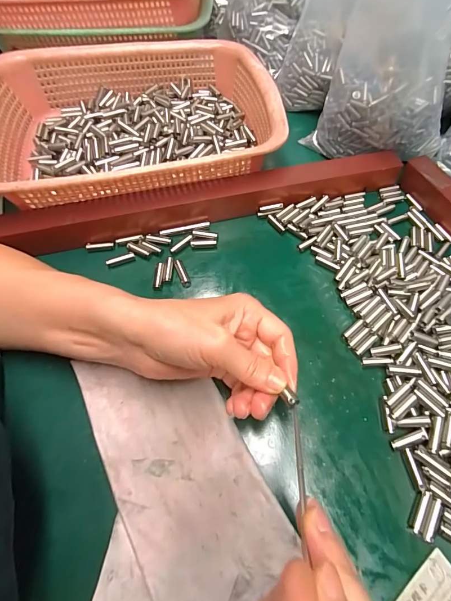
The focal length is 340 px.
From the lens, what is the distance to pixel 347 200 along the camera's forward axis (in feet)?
1.144

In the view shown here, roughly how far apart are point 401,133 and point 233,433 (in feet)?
1.048

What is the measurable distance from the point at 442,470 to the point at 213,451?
15.6 cm

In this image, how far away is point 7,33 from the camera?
1.257 feet

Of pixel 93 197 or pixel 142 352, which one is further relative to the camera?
pixel 93 197

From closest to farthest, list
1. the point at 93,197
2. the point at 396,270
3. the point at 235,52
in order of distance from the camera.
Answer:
the point at 396,270
the point at 93,197
the point at 235,52

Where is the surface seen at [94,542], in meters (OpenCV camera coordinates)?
(-0.075, 0.142, 0.258)

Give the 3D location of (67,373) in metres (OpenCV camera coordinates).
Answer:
(-0.117, 0.050, 0.301)

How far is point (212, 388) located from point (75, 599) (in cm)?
13.0

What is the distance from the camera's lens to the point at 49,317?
0.860ft

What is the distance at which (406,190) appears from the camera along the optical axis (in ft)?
1.139

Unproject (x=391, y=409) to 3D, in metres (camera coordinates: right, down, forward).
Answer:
(0.123, 0.077, 0.257)

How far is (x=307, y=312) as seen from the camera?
1.021ft

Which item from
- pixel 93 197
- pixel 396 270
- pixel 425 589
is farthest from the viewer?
pixel 93 197

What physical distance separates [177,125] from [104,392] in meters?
0.274

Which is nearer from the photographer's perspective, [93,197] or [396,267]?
[396,267]

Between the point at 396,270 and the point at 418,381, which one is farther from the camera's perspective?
the point at 396,270

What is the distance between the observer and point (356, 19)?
0.289 meters

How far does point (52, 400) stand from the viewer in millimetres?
296

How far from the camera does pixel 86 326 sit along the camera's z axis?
0.252 meters

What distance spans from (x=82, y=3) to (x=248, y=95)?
0.205m

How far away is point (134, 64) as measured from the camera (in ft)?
1.275

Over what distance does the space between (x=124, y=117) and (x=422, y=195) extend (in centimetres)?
34.7
